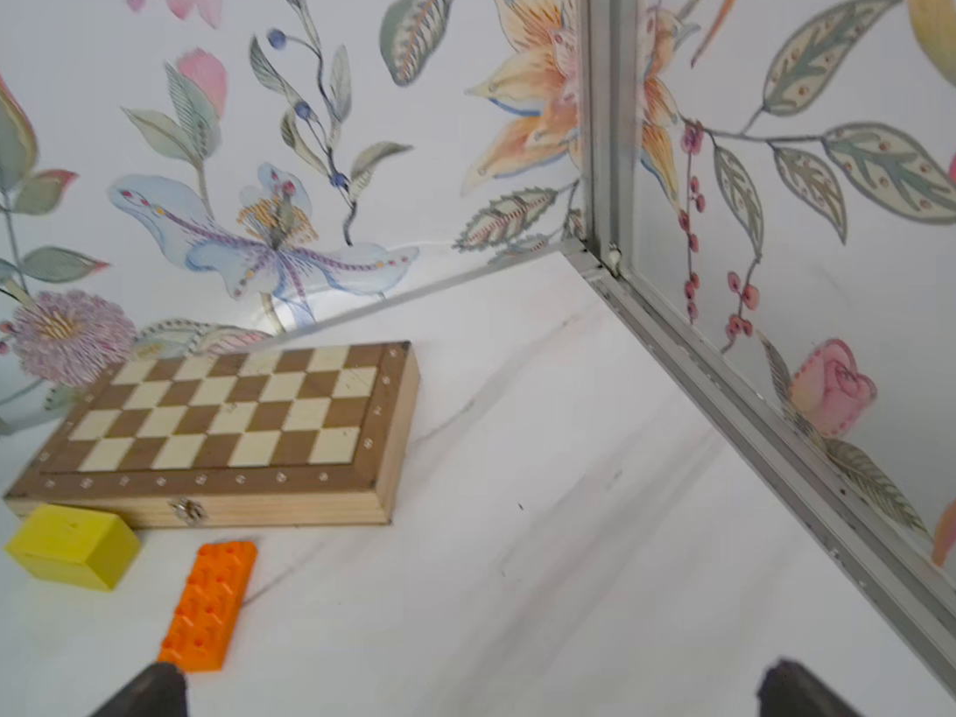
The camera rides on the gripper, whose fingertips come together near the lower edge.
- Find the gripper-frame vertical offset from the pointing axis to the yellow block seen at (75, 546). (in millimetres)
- 144 millimetres down
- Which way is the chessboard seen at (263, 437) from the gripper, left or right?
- Left
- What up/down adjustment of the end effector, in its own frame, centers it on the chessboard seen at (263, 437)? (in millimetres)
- 114 millimetres down
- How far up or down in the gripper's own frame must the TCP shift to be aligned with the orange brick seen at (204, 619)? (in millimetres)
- 158 millimetres down
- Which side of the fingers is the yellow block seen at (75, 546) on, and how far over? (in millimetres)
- 211 millimetres to the left
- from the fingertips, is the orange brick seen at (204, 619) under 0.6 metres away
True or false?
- True
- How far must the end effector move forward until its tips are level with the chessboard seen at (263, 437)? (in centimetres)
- Around 24.3 centimetres
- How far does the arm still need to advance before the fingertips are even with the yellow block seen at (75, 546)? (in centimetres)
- Around 18.7 centimetres
